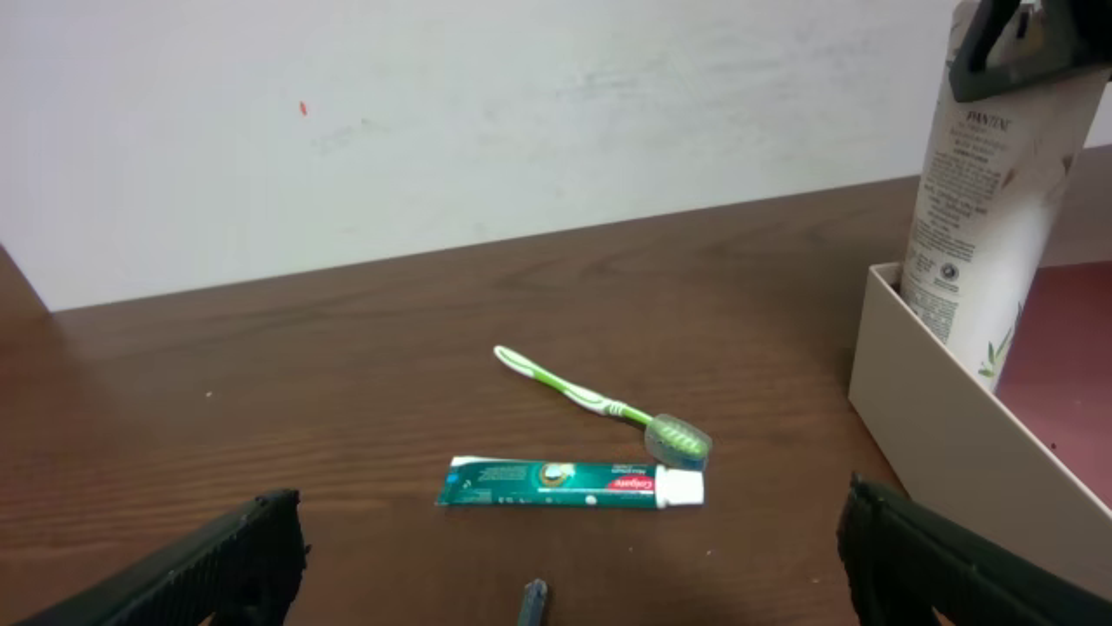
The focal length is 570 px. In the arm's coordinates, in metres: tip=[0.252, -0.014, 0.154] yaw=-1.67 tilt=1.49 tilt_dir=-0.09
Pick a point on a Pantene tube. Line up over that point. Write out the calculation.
Pantene tube: at (1005, 138)
Spot straight below the gripper: below the picture
Offset right in the picture ≈ 0.165 m
Offset up in the picture ≈ 0.145 m
Picture right, in the arm's axes = (cos(yaw), sin(yaw)) = (cos(-1.67), sin(-1.67)) = (-0.099, -0.995)
Picture up, in the arm's axes = (-sin(yaw), cos(yaw)) = (0.995, -0.099)
Move = offset right · picture right + offset up · picture up = 0.165 · (-0.099, -0.995) + 0.145 · (0.995, -0.099) = (0.128, -0.179) m
Goal = tip + move = (0.252, -0.014) + (0.128, -0.179) = (0.380, -0.193) m
Length of the move = √(0.128² + (-0.179)²) = 0.220 m
Lined up before the move (within 0.02 m)? 0.220 ≥ 0.02, so no
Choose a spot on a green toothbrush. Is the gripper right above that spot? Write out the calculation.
Green toothbrush: at (678, 442)
Spot straight below the gripper: below the picture
Offset right in the picture ≈ 0.048 m
Offset up in the picture ≈ 0.163 m
Picture right, in the arm's axes = (cos(yaw), sin(yaw)) = (cos(-1.67), sin(-1.67)) = (-0.099, -0.995)
Picture up, in the arm's axes = (-sin(yaw), cos(yaw)) = (0.995, -0.099)
Move = offset right · picture right + offset up · picture up = 0.048 · (-0.099, -0.995) + 0.163 · (0.995, -0.099) = (0.157, -0.064) m
Goal = tip + move = (0.252, -0.014) + (0.157, -0.064) = (0.409, -0.078) m
Length of the move = √(0.157² + (-0.064)²) = 0.170 m
Lined up (within 0.02 m)? 0.170 ≥ 0.02, so no
